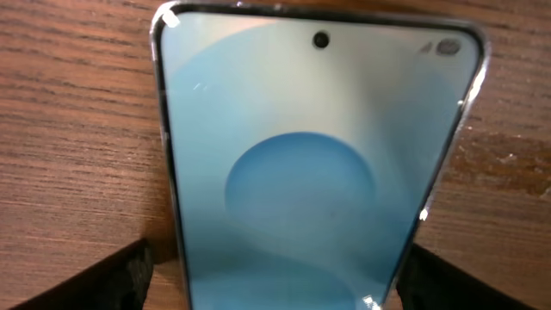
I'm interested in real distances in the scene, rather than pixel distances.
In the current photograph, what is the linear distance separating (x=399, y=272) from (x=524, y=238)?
4.7 centimetres

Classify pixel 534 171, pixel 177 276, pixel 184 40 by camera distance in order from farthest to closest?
pixel 177 276 → pixel 534 171 → pixel 184 40

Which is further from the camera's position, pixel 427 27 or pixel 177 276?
pixel 177 276

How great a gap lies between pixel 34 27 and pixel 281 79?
0.196 feet

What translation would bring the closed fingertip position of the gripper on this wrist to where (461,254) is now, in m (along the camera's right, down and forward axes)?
(0.068, 0.002, 0.005)

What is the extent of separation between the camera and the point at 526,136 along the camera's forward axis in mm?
78

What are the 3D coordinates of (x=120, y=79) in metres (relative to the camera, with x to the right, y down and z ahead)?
(-0.040, -0.020, 0.071)

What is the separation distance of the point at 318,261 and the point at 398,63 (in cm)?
6.4

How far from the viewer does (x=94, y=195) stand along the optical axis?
0.290 ft

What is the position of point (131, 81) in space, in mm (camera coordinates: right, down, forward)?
(-37, -19, 71)

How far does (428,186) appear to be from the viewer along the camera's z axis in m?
0.083

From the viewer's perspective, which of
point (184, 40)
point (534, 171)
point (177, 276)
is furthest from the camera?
point (177, 276)

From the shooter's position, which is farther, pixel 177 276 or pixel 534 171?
pixel 177 276

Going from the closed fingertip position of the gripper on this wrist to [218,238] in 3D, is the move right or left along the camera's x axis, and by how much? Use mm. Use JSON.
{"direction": "left", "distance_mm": 17}

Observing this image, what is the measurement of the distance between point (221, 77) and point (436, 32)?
0.165 feet

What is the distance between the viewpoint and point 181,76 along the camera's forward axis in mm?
65

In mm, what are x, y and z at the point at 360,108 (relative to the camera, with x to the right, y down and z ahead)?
(21, -12, 68)

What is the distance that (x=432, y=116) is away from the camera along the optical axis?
0.071m

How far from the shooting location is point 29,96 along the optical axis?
0.241 ft

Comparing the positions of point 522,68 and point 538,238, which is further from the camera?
point 538,238

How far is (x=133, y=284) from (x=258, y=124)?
2.41 inches

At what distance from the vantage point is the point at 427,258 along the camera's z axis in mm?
78

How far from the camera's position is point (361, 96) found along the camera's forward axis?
0.219 feet

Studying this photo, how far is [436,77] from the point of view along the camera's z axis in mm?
67

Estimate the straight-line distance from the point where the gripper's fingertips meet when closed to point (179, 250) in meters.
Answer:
0.034
